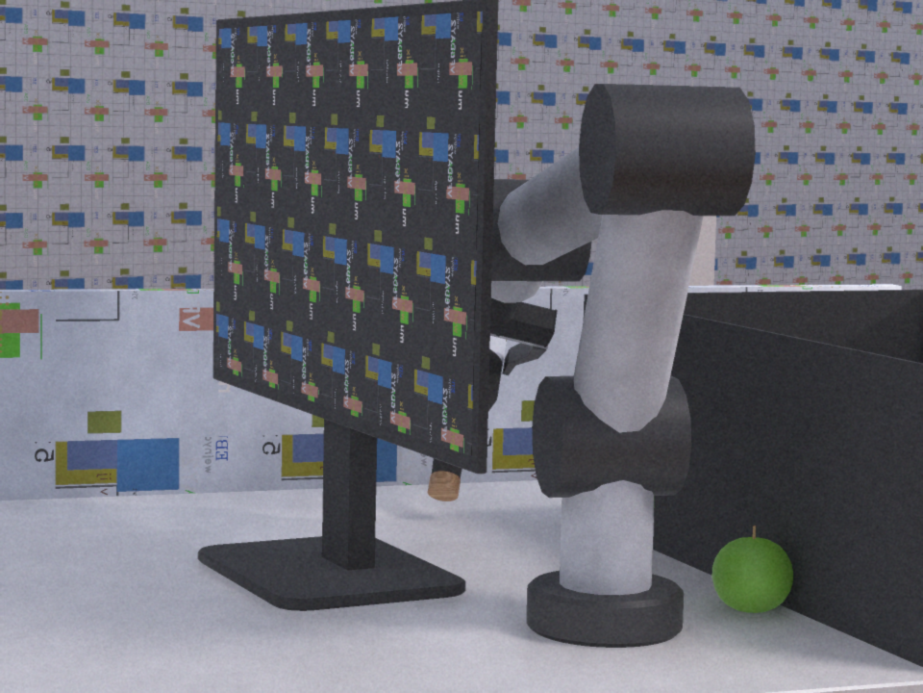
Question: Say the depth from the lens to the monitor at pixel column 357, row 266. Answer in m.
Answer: 1.7 metres.

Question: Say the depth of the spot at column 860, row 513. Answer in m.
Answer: 1.6 metres.

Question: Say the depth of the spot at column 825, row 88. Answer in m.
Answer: 6.0 metres.

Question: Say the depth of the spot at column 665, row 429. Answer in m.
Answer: 1.5 metres.

